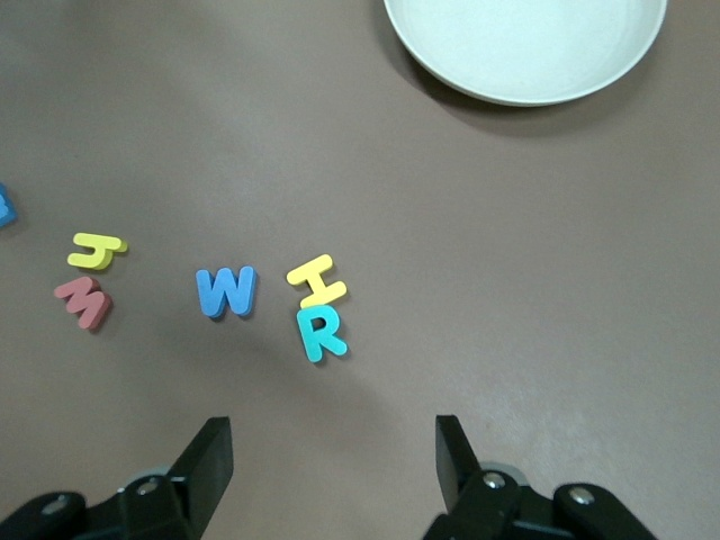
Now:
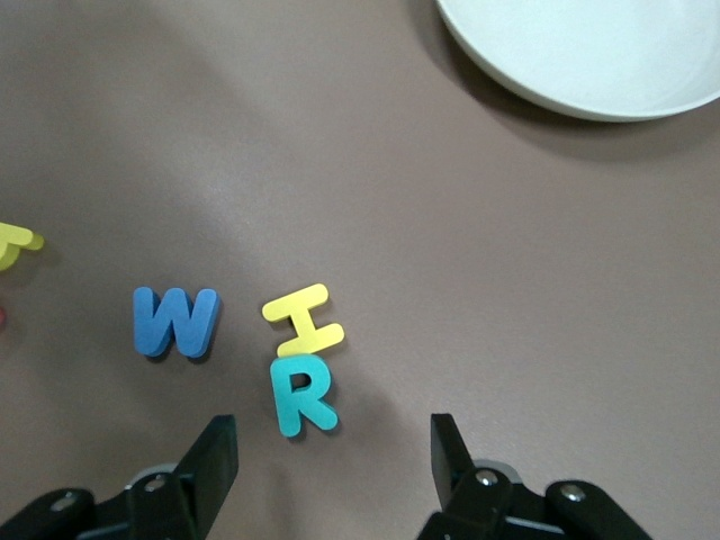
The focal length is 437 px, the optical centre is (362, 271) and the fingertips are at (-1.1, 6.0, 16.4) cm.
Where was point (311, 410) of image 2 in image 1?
[328, 342]
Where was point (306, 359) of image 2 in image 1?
[321, 308]
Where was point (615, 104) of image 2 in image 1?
[544, 89]
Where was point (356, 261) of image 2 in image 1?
[350, 235]
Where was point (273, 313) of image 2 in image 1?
[295, 278]
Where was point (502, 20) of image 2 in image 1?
[448, 30]
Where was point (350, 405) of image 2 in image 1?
[355, 338]
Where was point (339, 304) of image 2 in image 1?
[341, 267]
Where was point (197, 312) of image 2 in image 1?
[241, 283]
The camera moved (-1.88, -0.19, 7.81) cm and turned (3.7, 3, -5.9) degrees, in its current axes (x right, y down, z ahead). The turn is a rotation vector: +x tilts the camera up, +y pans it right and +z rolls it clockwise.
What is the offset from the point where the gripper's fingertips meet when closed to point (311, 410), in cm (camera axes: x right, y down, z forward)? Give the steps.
Match in image 1: (328, 342)
Lens distortion: small
Without the rotation = (328, 342) rotated by (-3.7, -3, 5.9) degrees = (296, 367)
Shift in y = 367 - 410 = -43 px
Pixels from centre = 367 - 271 = 96 px
Depth = (focal length * move down - pixels from centre * move ahead) / shift = (437 * (-0.19) - 96 * 7.81) / (-43) = (-83.03 - 749.76) / (-43) = -832.79 / (-43) = 19.4 cm
Right of the camera = (x - centre x) * depth / focal length = (311 - 362) * 19.4 / 437 = -2.3 cm
Down from the camera = (y - centre y) * depth / focal length = (410 - 271) * 19.4 / 437 = 6.2 cm
From the fingertips = (right, down, depth) - fingertips = (-2.3, 6.2, 19.4) - (-1.1, 6.0, 16.4) = (-1.2, 0.2, 3.0) cm
Between the fingers? no
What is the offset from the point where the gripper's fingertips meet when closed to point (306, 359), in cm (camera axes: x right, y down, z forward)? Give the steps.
Match in image 1: (321, 308)
Lens distortion: small
Without the rotation = (321, 308) rotated by (-3.7, -3, 5.9) degrees = (292, 331)
Shift in y = 331 - 359 = -28 px
Pixels from centre = 331 - 271 = 60 px
Depth = (focal length * move down - pixels from centre * move ahead) / shift = (437 * (-0.19) - 60 * 7.81) / (-28) = (-83.03 - 468.6) / (-28) = -551.63 / (-28) = 19.7 cm
Right of the camera = (x - centre x) * depth / focal length = (306 - 362) * 19.7 / 437 = -2.5 cm
Down from the camera = (y - centre y) * depth / focal length = (359 - 271) * 19.7 / 437 = 4.0 cm
From the fingertips = (right, down, depth) - fingertips = (-2.5, 4.0, 19.7) - (-1.1, 6.0, 16.4) = (-1.4, -2.0, 3.3) cm
Between the fingers? no
